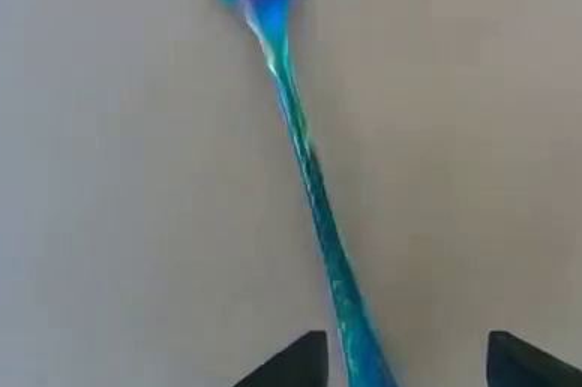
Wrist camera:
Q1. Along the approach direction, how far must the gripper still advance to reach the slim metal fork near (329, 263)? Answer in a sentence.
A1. The remaining forward travel before the fingers are even with the slim metal fork near (329, 263) is 1.4 centimeters.

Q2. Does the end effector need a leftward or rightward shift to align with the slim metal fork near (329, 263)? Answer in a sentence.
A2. To grasp the slim metal fork near (329, 263), the jaws have to slide left.

